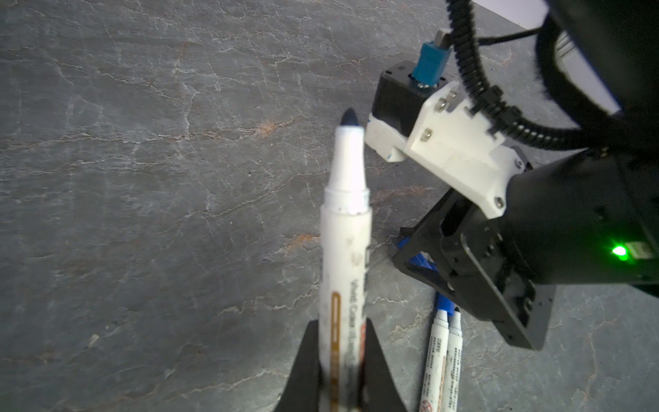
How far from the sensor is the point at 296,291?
0.176 m

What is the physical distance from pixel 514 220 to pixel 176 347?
20.1cm

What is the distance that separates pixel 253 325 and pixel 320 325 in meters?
0.114

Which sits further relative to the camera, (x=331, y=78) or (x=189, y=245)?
(x=331, y=78)

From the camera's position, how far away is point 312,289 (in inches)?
7.09

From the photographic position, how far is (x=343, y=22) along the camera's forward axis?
29.7 centimetres

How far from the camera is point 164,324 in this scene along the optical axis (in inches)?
5.60

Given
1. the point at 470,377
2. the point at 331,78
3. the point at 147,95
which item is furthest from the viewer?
the point at 331,78

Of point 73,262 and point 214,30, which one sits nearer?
point 73,262

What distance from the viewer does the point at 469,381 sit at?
0.203 meters

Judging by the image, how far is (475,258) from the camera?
10.8 centimetres

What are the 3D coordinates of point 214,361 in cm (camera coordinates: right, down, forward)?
(-7.5, 9.3, 14.5)

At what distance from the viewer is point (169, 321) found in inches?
5.65

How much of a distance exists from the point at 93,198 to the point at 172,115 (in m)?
0.076

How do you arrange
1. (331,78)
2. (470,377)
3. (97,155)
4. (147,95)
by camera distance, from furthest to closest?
(331,78)
(470,377)
(147,95)
(97,155)

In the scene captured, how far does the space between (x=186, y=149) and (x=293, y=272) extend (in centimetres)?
12.1

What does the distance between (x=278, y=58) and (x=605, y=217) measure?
265mm

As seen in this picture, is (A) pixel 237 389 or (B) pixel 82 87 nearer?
(A) pixel 237 389

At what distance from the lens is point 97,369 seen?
126 mm

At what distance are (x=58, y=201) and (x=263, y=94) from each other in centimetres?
16.1

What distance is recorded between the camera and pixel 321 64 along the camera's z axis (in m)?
0.260

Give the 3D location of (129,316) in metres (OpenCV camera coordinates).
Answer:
(-0.122, 0.063, 0.138)

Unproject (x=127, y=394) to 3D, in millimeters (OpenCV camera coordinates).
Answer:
(-114, 99, 128)
